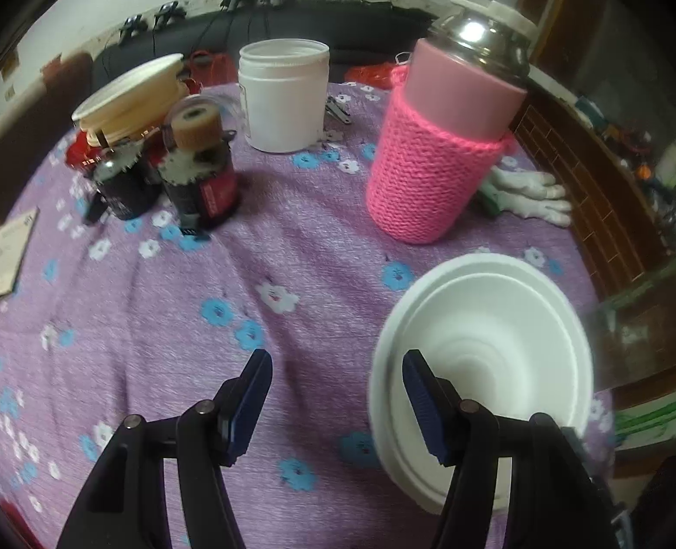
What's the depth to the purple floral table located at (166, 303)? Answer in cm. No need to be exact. Roughly 16 centimeters.
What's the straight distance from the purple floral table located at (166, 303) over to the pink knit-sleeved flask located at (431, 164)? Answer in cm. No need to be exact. Roughly 19 centimeters.
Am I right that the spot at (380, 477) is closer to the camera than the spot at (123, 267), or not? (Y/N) Y.
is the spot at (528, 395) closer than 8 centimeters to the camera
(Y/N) N.
